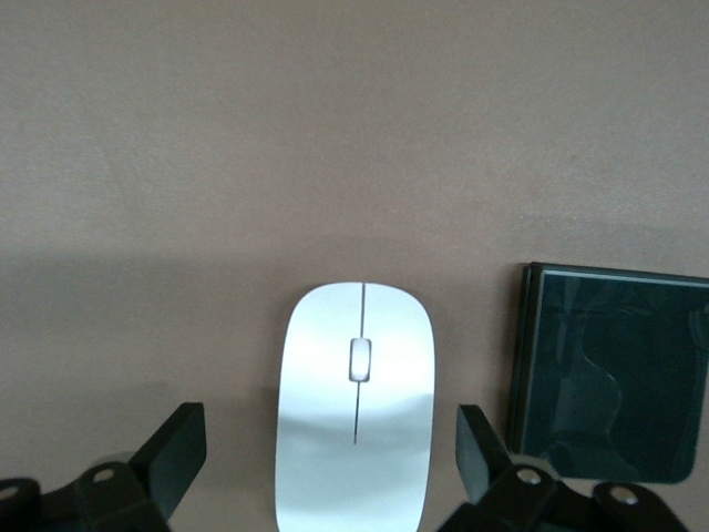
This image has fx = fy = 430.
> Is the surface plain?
Yes, it's plain.
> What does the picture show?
A pale computer mouse and a dark, glossy, squarish object lie on a plain beige-grey surface, with two black gripper fingers at the bottom edge.
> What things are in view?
A computer mouse, a dark glossy square object and black gripper fingers.
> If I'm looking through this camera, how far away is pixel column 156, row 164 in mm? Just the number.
168
